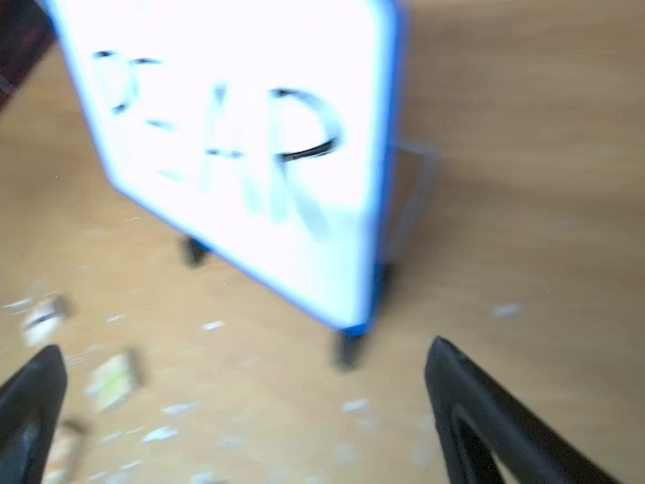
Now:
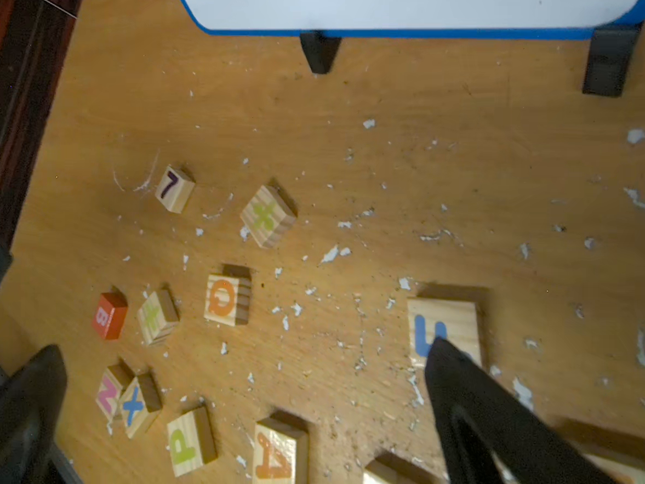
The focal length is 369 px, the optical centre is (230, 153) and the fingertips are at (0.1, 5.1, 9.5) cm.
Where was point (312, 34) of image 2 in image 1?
[187, 237]
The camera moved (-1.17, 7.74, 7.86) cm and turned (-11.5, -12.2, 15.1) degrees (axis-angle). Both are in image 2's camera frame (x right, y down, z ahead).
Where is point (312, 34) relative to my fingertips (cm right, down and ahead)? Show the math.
Match in image 1: (187, 237)
Lens distortion: small, but non-square pixels can throw off triangulation
Estimated depth ≈ 25.5 cm
Right of the camera ≈ 5.6 cm
Down from the camera ≈ -7.7 cm
From the fingertips = (right, down, depth) - fingertips = (5.6, -7.7, 25.5) - (0.1, 5.1, 9.5) = (5.5, -12.8, 16.0) cm
Would the fingertips close on that exact spot? no
